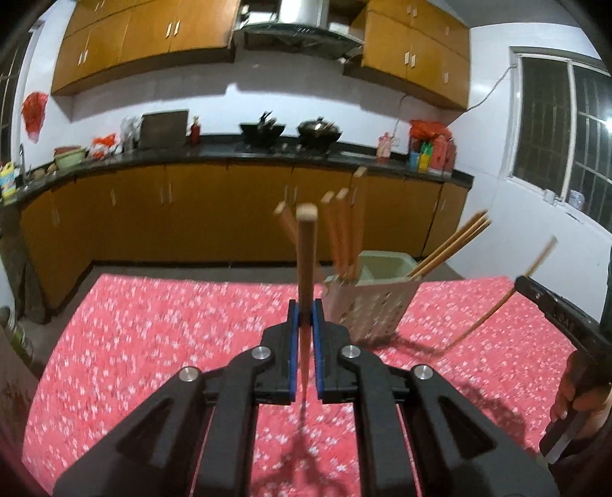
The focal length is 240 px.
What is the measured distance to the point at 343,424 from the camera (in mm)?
231

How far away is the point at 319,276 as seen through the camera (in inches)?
62.43

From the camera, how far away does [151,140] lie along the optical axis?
4.619 feet

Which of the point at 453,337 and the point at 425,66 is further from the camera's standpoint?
the point at 425,66

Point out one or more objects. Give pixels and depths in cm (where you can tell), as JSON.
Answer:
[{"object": "red flowered worktop", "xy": [152, 325], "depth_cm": 31.6}, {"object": "utensil holder", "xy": [367, 306], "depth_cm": 29.2}, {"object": "chopstick", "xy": [306, 260]}]

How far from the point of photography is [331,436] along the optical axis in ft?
0.707

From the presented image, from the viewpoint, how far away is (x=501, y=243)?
4.512 ft

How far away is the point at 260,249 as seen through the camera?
5.029ft

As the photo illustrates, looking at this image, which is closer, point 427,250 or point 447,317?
point 447,317

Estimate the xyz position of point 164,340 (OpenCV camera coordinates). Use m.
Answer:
(-0.219, 0.142, 0.299)

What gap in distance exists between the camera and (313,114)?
1.672m

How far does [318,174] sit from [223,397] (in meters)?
1.408

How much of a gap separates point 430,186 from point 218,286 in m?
1.693

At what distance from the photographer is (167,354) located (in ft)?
0.914

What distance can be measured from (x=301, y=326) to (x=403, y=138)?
2294 mm

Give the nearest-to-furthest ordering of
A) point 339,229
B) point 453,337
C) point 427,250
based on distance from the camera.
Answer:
point 339,229, point 453,337, point 427,250

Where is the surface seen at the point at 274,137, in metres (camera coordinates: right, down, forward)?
(-0.202, -0.734, 1.416)

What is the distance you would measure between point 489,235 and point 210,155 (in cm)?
211.4
